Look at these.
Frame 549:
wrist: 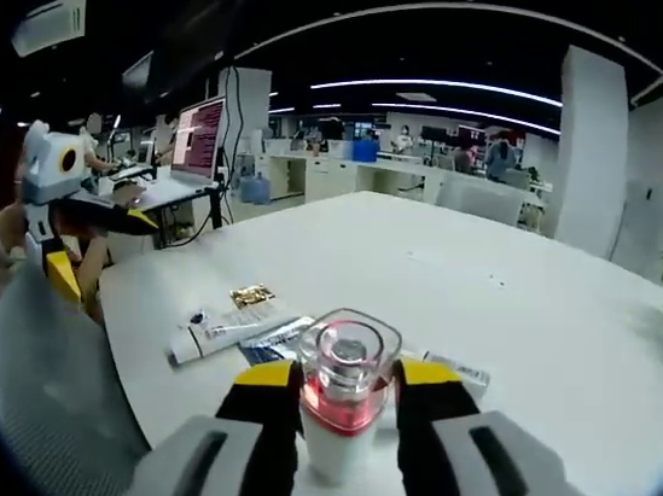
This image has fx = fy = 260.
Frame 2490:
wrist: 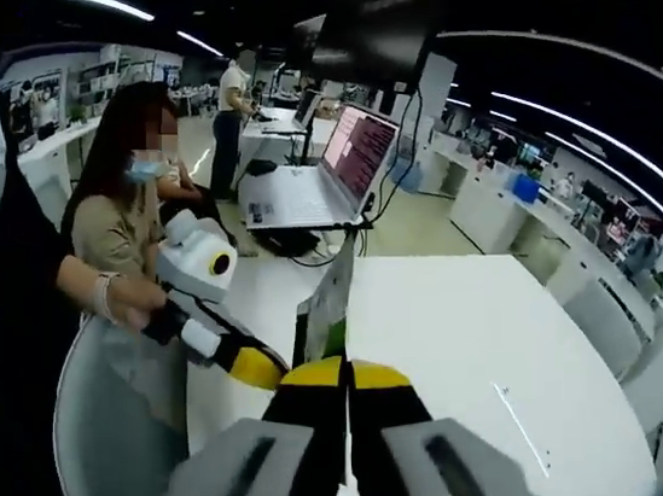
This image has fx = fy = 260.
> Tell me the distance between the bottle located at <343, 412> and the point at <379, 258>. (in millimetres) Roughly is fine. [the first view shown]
~458 mm
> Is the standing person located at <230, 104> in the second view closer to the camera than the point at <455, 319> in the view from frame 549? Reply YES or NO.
NO
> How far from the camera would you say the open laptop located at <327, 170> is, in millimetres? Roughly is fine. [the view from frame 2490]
~750 mm
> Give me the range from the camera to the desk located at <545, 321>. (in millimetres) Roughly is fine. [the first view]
~319 mm
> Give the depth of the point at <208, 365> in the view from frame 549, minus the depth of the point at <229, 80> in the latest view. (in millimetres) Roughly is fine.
-1379 mm
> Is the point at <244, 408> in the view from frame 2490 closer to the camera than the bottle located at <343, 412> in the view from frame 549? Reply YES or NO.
NO
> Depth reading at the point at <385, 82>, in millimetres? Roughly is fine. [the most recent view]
~328 mm
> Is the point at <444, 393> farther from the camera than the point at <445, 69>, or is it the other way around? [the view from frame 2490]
the point at <445, 69>
